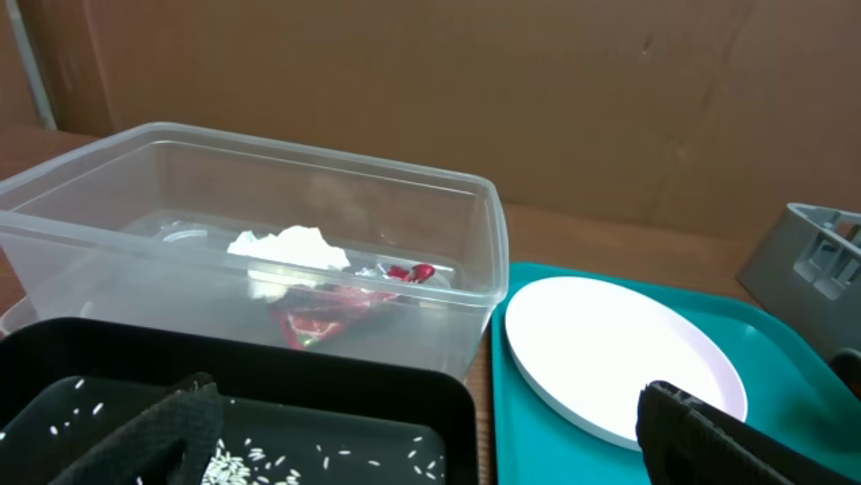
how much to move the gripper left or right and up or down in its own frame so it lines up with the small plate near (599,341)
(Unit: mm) The gripper should go 144 mm right and 169 mm down.
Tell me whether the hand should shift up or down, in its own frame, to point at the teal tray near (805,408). In the gripper's frame, pointing straight at the teal tray near (805,408) requires the gripper to move down.
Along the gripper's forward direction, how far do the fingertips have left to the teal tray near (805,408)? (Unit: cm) 18.6 cm.
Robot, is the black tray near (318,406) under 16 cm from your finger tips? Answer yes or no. no
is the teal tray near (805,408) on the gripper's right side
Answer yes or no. yes
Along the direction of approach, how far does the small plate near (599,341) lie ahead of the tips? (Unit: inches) I'd say 9.1 in.
